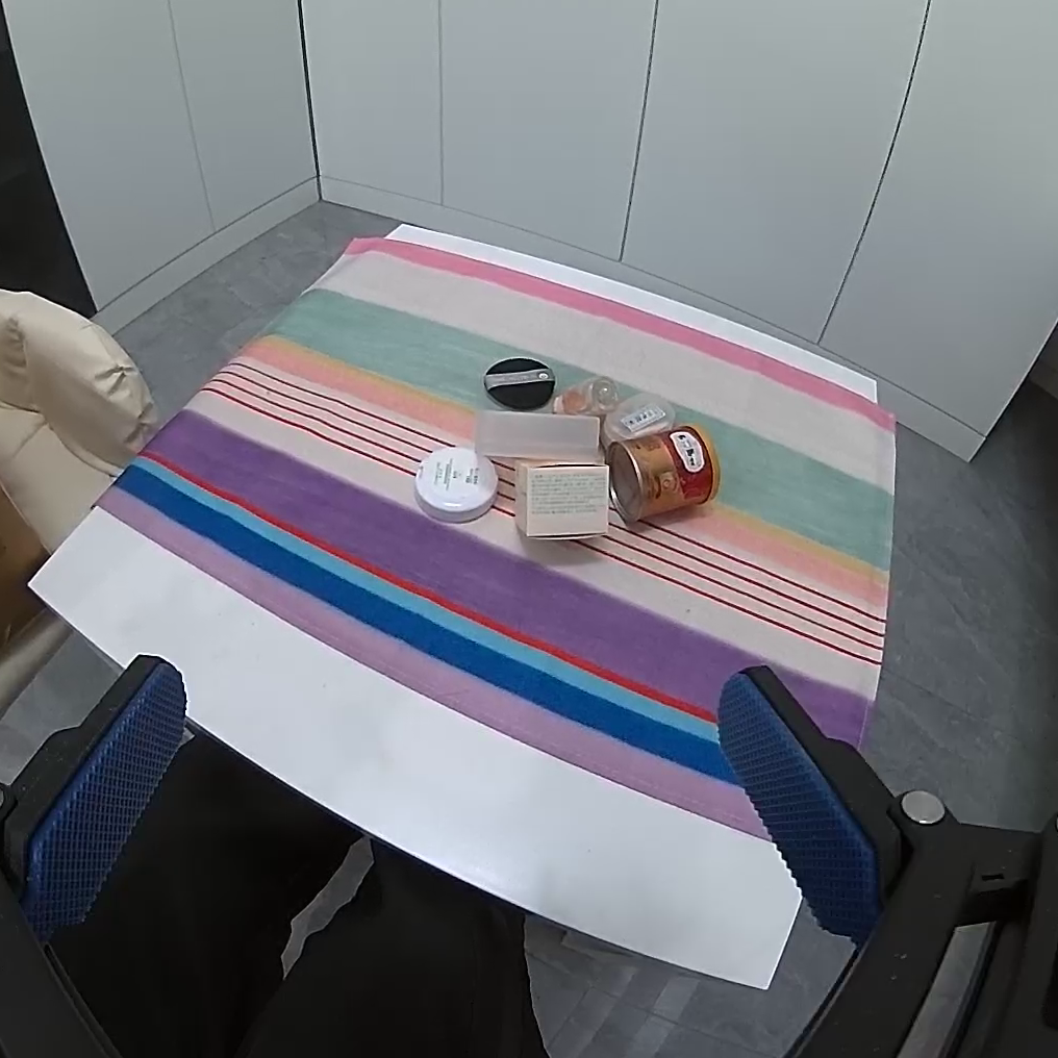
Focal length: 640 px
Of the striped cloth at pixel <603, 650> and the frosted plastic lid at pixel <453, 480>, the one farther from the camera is the frosted plastic lid.
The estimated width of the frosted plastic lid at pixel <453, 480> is 5.5 cm.
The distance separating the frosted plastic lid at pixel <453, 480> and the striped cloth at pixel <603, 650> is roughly 15.0 cm.
